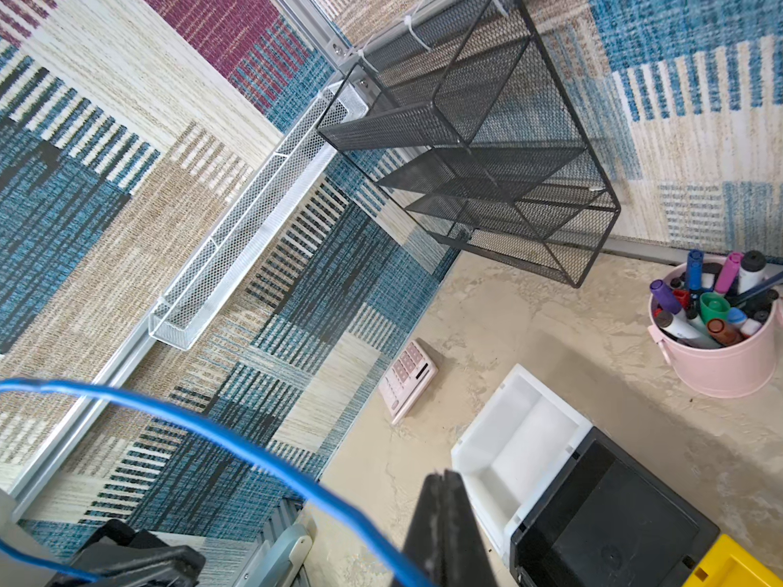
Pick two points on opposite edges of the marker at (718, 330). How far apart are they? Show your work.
Real span ≈ 3.1 cm
Edge pixels: (708, 323), (738, 343)
Span in the image = √((738 − 708)² + (343 − 323)²) = 36 px
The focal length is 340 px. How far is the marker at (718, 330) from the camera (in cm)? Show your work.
Distance from the camera = focal length × real span / span in the image = 340 × 3.1 / 36 = 29.3 cm
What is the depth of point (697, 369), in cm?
33.6
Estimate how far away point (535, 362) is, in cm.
53.1
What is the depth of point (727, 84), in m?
0.302
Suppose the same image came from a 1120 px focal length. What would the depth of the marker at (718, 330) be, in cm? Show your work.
Distance from the camera = focal length × real span / span in the image = 1120 × 3.1 / 36 = 96.4 cm
